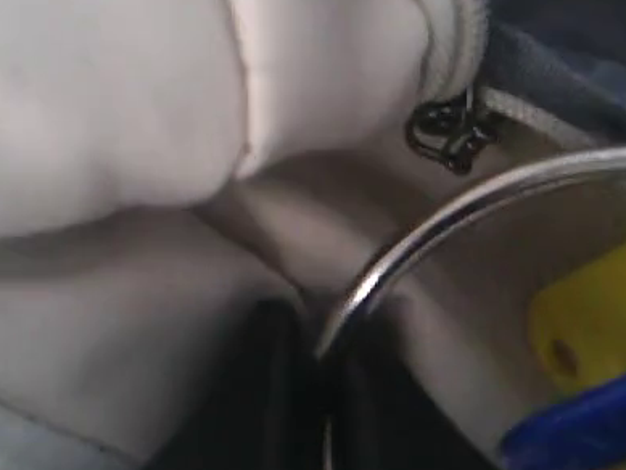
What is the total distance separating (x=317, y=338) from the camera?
4.20 inches

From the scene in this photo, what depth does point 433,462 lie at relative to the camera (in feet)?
0.257

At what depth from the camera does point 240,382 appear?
94mm

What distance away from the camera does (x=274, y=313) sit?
11.3cm

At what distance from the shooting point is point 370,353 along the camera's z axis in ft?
0.329
